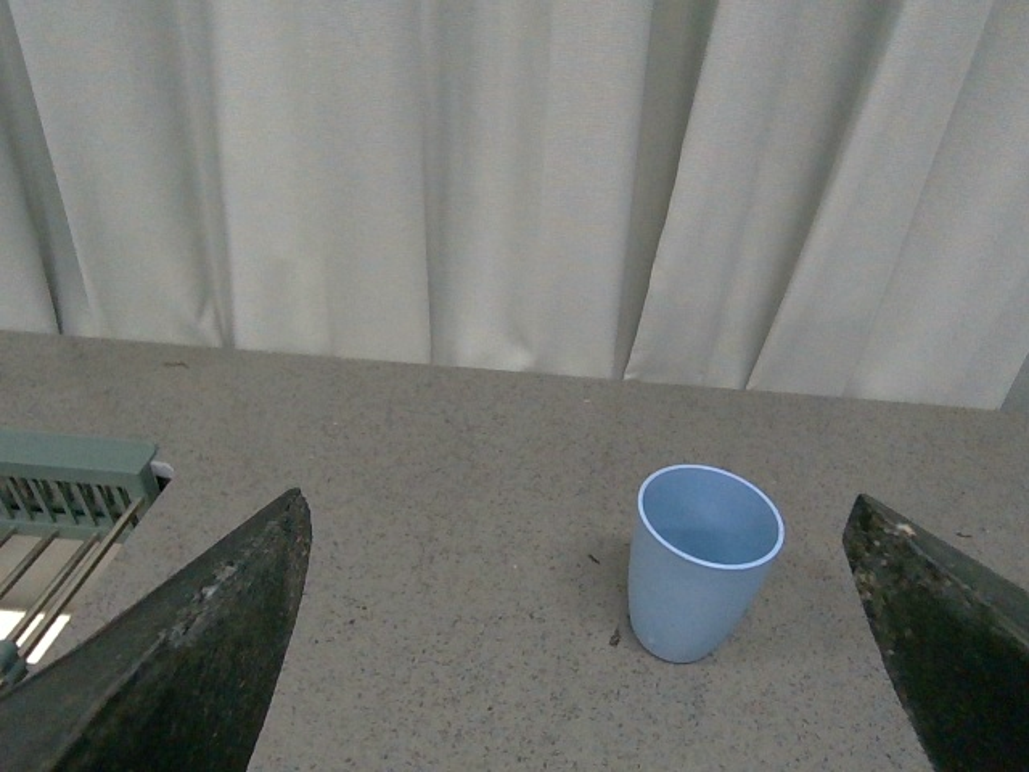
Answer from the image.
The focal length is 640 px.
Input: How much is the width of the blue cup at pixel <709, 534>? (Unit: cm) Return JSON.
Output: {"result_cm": 7.1}
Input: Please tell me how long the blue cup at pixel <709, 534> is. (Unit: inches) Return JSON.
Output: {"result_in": 4.5}
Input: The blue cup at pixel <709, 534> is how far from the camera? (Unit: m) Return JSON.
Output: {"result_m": 0.399}
